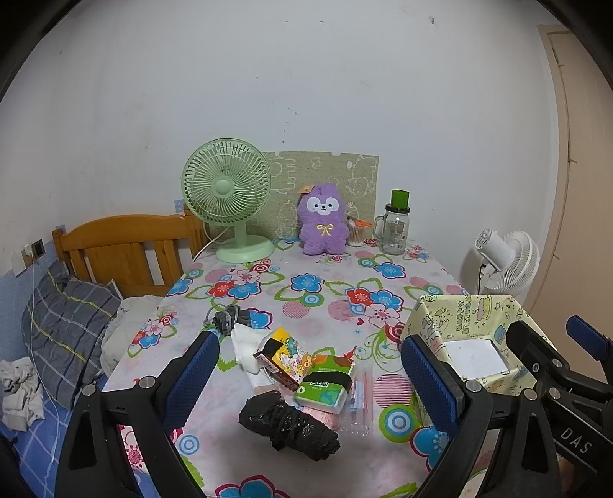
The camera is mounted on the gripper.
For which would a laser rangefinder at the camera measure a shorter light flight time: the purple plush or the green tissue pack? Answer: the green tissue pack
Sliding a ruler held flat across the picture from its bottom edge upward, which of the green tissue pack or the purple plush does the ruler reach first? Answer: the green tissue pack
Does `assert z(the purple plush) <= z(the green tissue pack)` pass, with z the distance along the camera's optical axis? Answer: no
